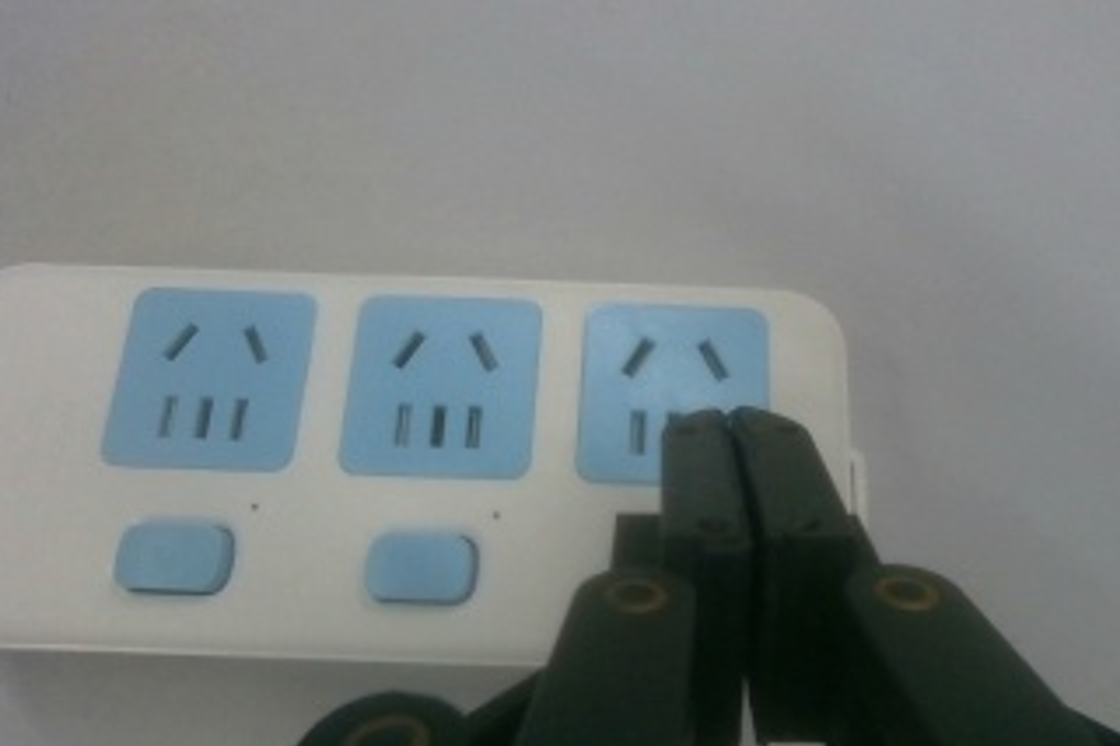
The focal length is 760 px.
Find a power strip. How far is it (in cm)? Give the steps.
Location: (260, 464)
Opposite edges: (383, 661), (396, 279)
Apparent size = sqrt((396 - 383)**2 + (661 - 279)**2) = 382 px
Actual size ~ 6.9 cm
Depth = focal length * actual size / apparent size = 760 * 6.9 / 382 = 13.7 cm
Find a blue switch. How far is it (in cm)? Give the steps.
Location: (173, 555)
Opposite edges: (117, 558), (232, 558)
Apparent size = 232 - 117 = 115 px
Actual size ~ 1.9 cm
Depth = focal length * actual size / apparent size = 760 * 1.9 / 115 = 12.6 cm
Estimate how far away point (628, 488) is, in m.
0.135
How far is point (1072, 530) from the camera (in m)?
0.165
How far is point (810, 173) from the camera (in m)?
0.187
